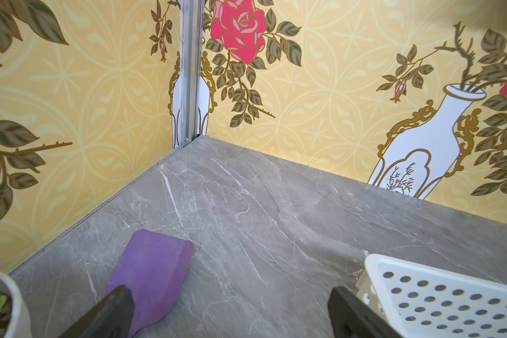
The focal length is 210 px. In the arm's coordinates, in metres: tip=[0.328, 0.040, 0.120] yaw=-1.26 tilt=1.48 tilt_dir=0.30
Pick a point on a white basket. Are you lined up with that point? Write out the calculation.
White basket: at (457, 315)
Where the gripper would land, going straight down: below the image
Gap right in the image ~ 0.232 m
Gap up in the image ~ 0.048 m
Image right, in the arm's axes = (cos(yaw), sin(yaw)) = (cos(-1.26), sin(-1.26)) = (0.306, -0.952)
Image up, in the arm's axes = (-sin(yaw), cos(yaw)) = (0.952, 0.306)
Move = gap right * image right + gap up * image up = 0.232 * (0.306, -0.952) + 0.048 * (0.952, 0.306) = (0.117, -0.206) m
New position = tip + move = (0.328, 0.040) + (0.117, -0.206) = (0.445, -0.166) m
Distance to move = sqrt(0.117**2 + (-0.206)**2) = 0.237 m
Lined up (within 0.02 m)? 0.237 >= 0.02, so no
